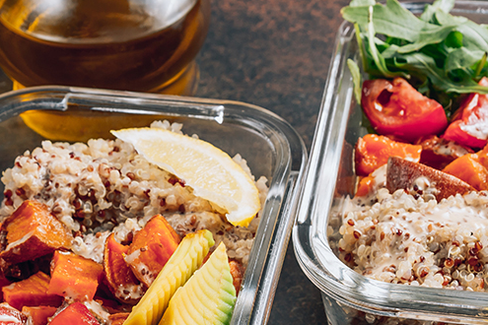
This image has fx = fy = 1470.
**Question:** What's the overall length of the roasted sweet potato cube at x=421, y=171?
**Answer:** 1.2 inches

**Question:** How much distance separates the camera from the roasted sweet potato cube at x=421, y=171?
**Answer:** 20.5 inches

